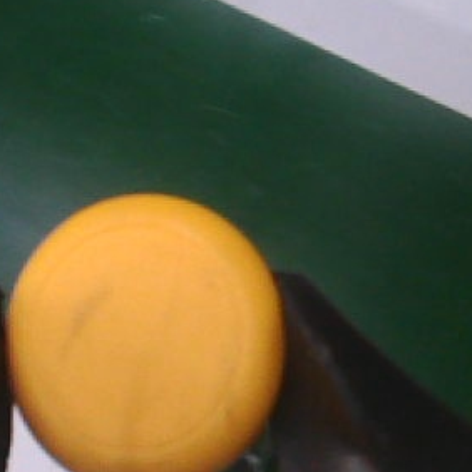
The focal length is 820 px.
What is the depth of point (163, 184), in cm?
27.6
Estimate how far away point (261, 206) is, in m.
0.27
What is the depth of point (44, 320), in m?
0.10
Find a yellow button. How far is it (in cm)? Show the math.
Location: (146, 343)
Endpoints: (9, 343), (283, 343)
Apparent size = 283 - 9 = 274 px
Actual size: about 3.4 cm
Distance from the camera = focal length * actual size / apparent size = 820 * 3.4 / 274 = 10.2 cm
